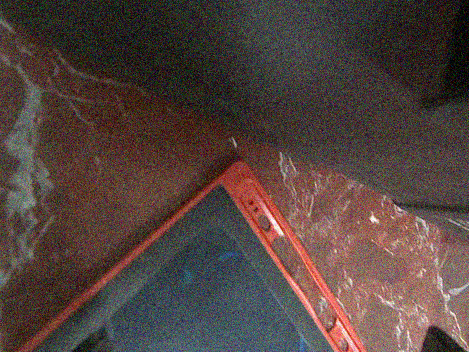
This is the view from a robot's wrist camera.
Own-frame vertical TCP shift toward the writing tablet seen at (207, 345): Down.
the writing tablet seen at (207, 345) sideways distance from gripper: Left by 2.5 centimetres.
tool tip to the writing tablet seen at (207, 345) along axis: 2.3 centimetres.
